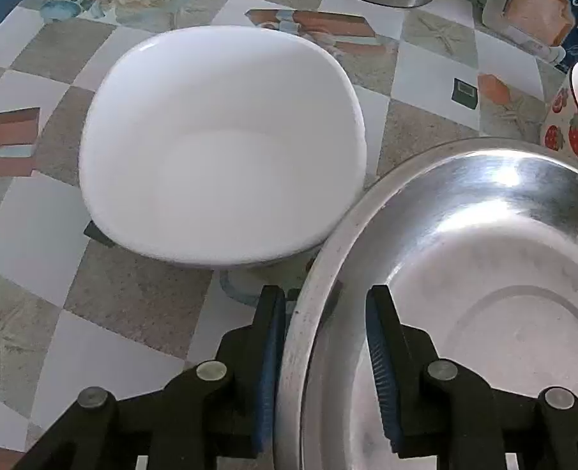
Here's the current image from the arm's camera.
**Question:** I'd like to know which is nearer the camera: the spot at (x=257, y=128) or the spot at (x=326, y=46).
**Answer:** the spot at (x=257, y=128)

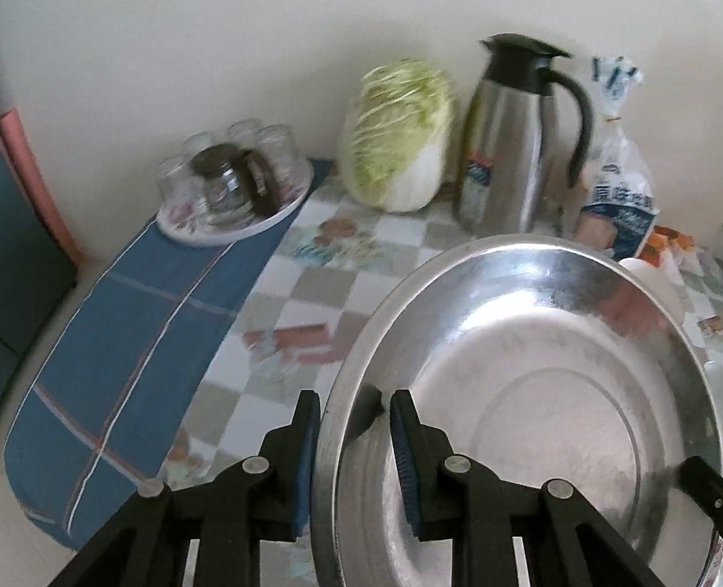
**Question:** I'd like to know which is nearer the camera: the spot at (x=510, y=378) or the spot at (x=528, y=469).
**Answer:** the spot at (x=528, y=469)

